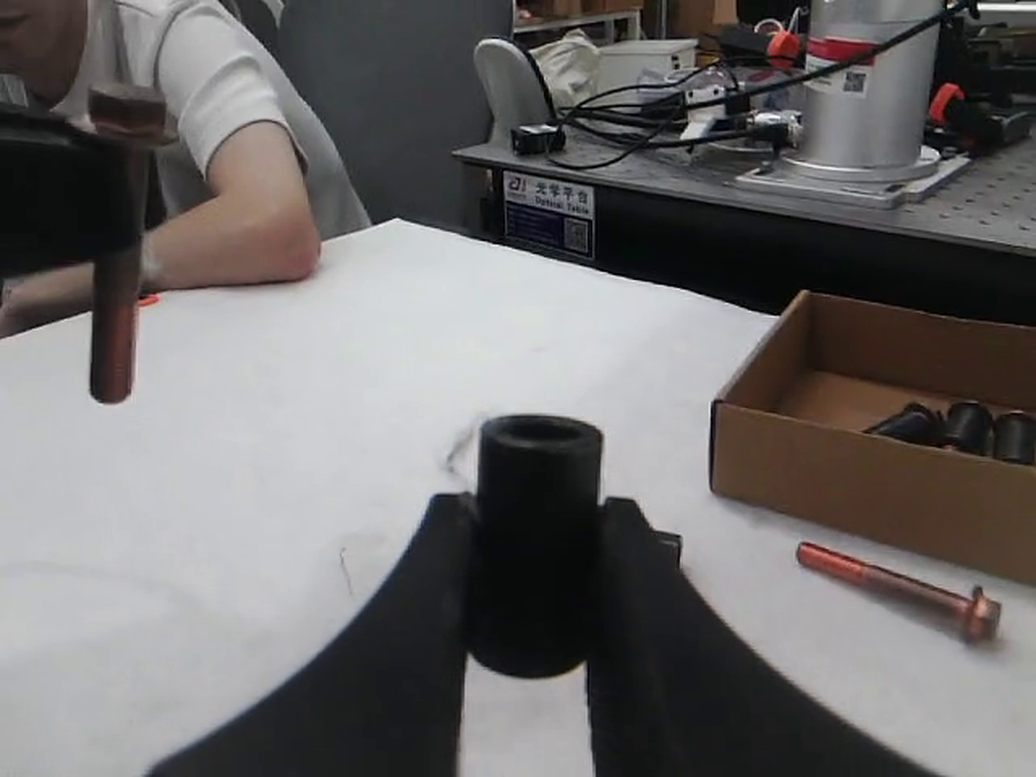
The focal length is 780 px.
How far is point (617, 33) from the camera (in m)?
3.008
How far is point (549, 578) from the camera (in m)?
0.101
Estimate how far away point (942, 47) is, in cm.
68.6
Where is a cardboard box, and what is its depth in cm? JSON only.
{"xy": [858, 488], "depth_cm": 32.4}
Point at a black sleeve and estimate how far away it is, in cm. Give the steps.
Location: (536, 488)
Edge pixels: (526, 677), (538, 415)
Span in pixels = √((538 − 526)² + (677 − 415)²) = 262 px
Real span ≈ 3.4 cm
Depth = focal length × real span ÷ span in pixels = 780 × 3.4 ÷ 262 = 10.1 cm
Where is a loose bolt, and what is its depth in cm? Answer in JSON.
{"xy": [899, 588], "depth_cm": 29.5}
